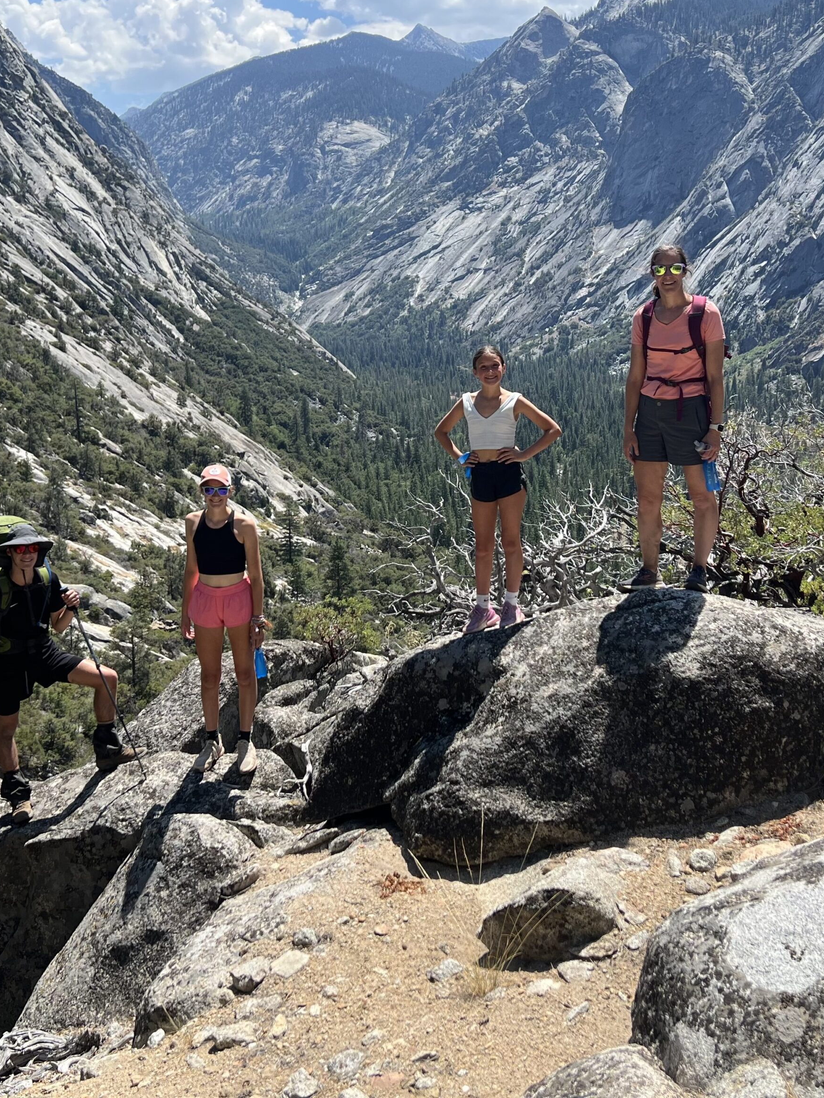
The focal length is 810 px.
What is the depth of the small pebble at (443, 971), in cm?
552.7
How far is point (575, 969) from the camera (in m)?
5.191
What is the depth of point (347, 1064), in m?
4.828
